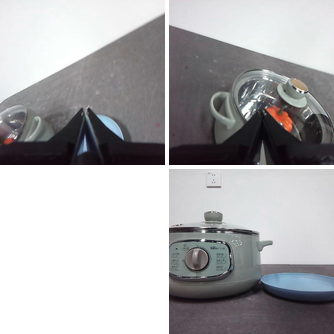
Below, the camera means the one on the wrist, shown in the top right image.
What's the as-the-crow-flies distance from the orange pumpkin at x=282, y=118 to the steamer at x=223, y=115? 0.134 m
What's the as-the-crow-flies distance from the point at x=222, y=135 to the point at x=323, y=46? 0.851 m
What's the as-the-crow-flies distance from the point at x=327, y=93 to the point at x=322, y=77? 0.189 m
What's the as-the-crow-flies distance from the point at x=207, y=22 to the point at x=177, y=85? 0.378 m
